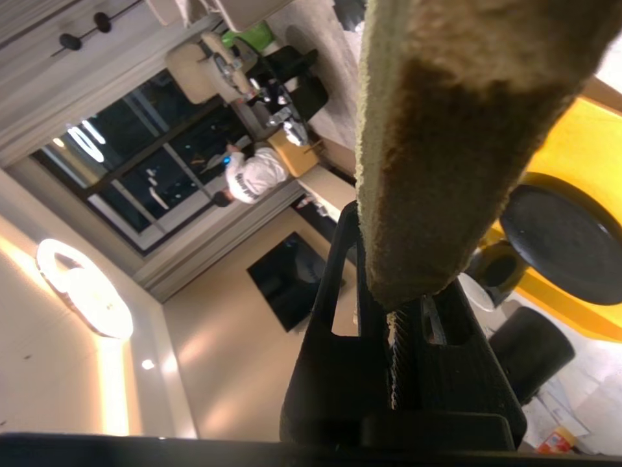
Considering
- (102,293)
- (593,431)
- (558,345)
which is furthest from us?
(102,293)

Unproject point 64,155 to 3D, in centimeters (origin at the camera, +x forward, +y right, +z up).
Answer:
(432.9, -244.2, 77.5)

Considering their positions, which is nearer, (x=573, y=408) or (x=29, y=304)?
(x=573, y=408)

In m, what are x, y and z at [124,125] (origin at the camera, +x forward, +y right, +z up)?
(4.364, -1.872, 1.090)

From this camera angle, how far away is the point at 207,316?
4527mm

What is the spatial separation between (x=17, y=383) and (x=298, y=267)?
2415mm

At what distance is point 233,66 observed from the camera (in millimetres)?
3379

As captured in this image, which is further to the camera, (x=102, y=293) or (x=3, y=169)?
(x=3, y=169)

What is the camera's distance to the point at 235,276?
15.504 feet

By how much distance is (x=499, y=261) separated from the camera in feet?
2.078

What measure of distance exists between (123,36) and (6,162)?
1592 millimetres

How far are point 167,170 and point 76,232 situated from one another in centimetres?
113.0

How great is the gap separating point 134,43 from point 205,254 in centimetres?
229.4

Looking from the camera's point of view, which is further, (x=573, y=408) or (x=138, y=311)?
(x=138, y=311)

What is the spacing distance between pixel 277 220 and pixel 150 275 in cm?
157.9

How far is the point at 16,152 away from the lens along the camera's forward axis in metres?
4.054

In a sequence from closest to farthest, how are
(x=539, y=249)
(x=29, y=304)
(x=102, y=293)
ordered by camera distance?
1. (x=539, y=249)
2. (x=102, y=293)
3. (x=29, y=304)

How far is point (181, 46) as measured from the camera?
405.6cm

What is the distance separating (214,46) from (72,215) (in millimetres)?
2341

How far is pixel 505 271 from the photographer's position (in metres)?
0.628

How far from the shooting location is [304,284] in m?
4.160

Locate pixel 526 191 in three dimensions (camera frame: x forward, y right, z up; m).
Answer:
(0.502, 0.270, 0.052)

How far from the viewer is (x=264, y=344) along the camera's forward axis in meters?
3.899
